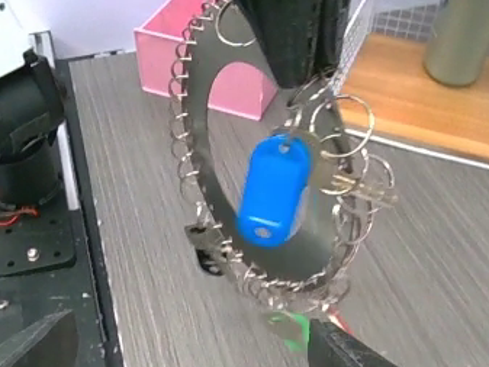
> Gripper needs to go left or right to reach the blue key?
right
> How far forward of the tool tip is the blue key, along the tool axis? (Unit: centimetres) Number only.
7.7
